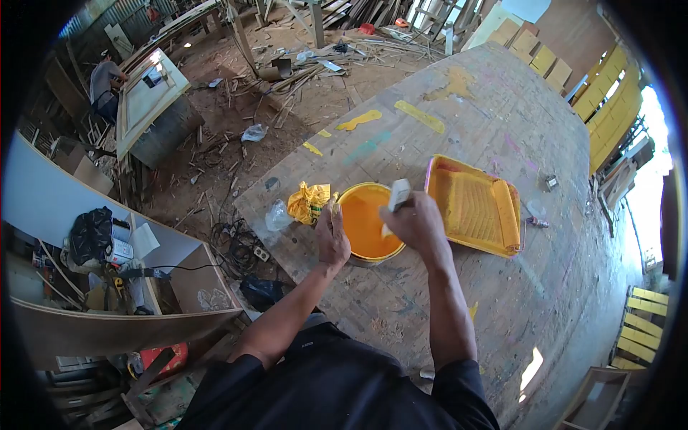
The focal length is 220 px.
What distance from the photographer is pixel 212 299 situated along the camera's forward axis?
1.28 metres

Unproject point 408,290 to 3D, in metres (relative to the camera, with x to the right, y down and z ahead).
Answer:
(0.200, 0.198, 0.617)

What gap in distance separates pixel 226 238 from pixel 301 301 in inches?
50.76

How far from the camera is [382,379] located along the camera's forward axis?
0.29m

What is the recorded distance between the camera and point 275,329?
0.37m

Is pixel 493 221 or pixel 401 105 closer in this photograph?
pixel 493 221

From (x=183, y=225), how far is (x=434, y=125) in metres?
1.93

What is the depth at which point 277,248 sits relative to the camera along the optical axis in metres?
0.66

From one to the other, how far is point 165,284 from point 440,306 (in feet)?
6.35

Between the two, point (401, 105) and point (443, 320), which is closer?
point (443, 320)

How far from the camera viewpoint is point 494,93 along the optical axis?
846mm

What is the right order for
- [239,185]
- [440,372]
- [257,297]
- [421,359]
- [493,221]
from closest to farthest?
[440,372] → [421,359] → [493,221] → [257,297] → [239,185]

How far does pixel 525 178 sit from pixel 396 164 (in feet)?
2.04

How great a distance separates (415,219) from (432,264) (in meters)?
0.07

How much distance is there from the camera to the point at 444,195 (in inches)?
26.65

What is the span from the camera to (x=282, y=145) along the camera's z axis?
1654 millimetres

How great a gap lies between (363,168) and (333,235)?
36.3cm

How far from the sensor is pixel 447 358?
0.32 m

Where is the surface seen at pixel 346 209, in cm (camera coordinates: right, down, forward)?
(1.5, -4.1, 60.7)

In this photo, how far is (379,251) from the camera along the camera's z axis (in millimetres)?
567

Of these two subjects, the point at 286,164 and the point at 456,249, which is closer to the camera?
the point at 456,249

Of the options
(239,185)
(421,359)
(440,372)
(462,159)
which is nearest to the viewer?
(440,372)

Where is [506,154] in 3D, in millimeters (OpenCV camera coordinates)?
(722, -305, 729)
